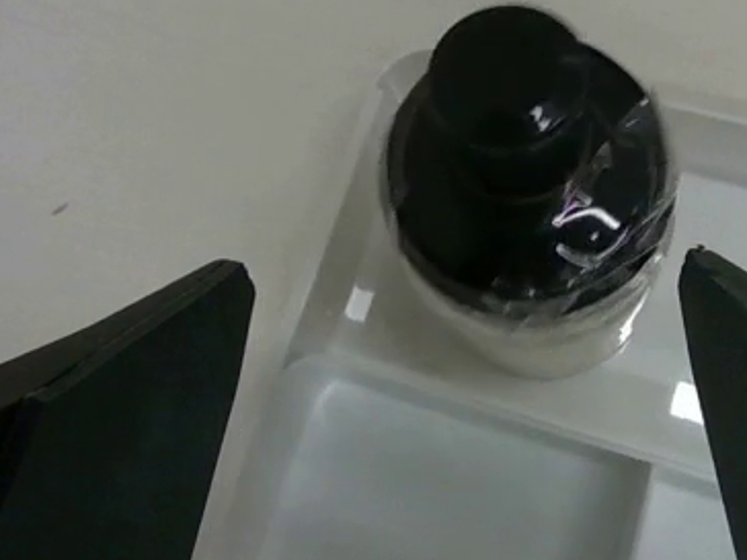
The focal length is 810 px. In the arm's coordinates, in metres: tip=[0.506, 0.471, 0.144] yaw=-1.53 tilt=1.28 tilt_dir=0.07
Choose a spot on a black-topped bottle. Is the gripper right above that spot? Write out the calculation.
Black-topped bottle: at (530, 179)
Going straight down, the gripper lands at: (466, 282)
Gap right in the image ≈ 0.013 m
Gap up in the image ≈ 0.011 m
Image right, in the arm's axes = (cos(yaw), sin(yaw)) = (cos(-1.53), sin(-1.53)) = (0.041, -0.999)
Image up, in the arm's axes = (-sin(yaw), cos(yaw)) = (0.999, 0.041)
Move = gap right × image right + gap up × image up = 0.013 × (0.041, -0.999) + 0.011 × (0.999, 0.041) = (0.012, -0.013) m
Goal = tip + move = (0.506, 0.471) + (0.012, -0.013) = (0.518, 0.458) m
Distance to move = √(0.012² + (-0.013)²) = 0.018 m
Lined up (within 0.02 m)? 0.018 < 0.02, so yes
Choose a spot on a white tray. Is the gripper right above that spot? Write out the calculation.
White tray: at (429, 503)
Going straight down, the gripper lands at: (466, 282)
Gap right in the image ≈ -0.024 m
Gap up in the image ≈ -0.037 m
Image right, in the arm's axes = (cos(yaw), sin(yaw)) = (cos(-1.53), sin(-1.53)) = (0.041, -0.999)
Image up, in the arm's axes = (-sin(yaw), cos(yaw)) = (0.999, 0.041)
Move = gap right × image right + gap up × image up = -0.024 × (0.041, -0.999) + (-0.037) × (0.999, 0.041) = (-0.038, 0.022) m
Goal = tip + move = (0.506, 0.471) + (-0.038, 0.022) = (0.468, 0.493) m
Distance to move = √((-0.038)² + 0.022²) = 0.044 m
Lined up (within 0.02 m)? 0.044 ≥ 0.02, so no
